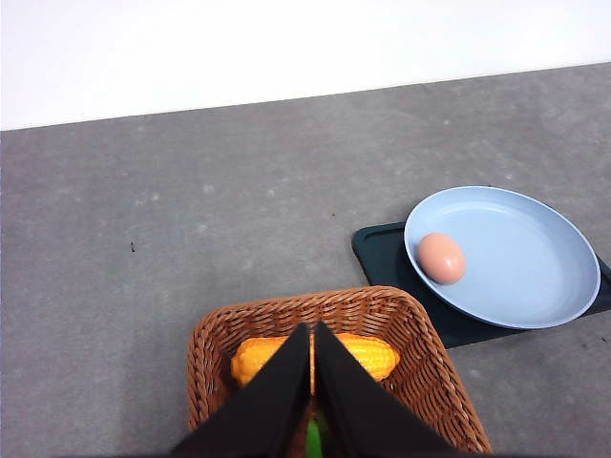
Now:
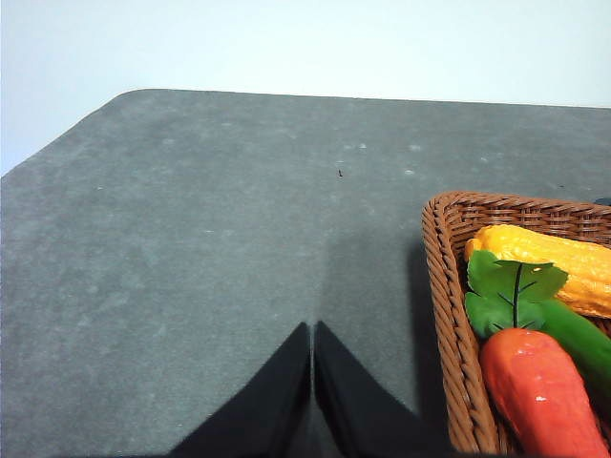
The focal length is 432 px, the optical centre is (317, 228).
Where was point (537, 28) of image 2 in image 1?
[307, 28]
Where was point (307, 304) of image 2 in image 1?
[108, 445]
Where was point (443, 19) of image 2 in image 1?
[213, 31]
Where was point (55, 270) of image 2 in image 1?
out of view
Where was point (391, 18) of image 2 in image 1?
[158, 36]
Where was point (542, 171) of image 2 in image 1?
[320, 197]
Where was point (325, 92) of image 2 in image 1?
[109, 115]
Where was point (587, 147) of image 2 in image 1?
[360, 153]
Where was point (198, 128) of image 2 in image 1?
out of view
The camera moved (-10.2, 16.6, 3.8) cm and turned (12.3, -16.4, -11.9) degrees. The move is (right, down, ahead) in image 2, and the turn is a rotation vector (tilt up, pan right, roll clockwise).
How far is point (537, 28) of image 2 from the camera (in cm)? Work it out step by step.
In image 1: (307, 28)
Lens distortion: small
With the camera's turn undone = (307, 28) rotated by (-12.3, 16.4, 11.9) degrees = (461, 140)
Shift in y = 140 − 28 = 112 px
Pixels from centre = 140 − 228 = -88 px
Depth = (focal length × move down − pixels from centre × move ahead) ÷ shift = (432 × 16.6 − (-88) × 3.8) ÷ 112 = (7171.2 − (-334.4)) ÷ 112 = 7505.6 ÷ 112 = 67.0 cm
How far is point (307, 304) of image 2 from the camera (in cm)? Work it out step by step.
In image 1: (108, 445)
Lens distortion: small
With the camera's turn undone = (108, 445) rotated by (-12.3, 16.4, 11.9) degrees = (180, 505)
Shift in y = 505 − 304 = 201 px
Pixels from centre = 505 − 228 = 277 px
Depth = (focal length × move down − pixels from centre × move ahead) ÷ shift = (432 × 16.6 − 277 × 3.8) ÷ 201 = (7171.2 − 1052.6) ÷ 201 = 6118.6 ÷ 201 = 30.4 cm
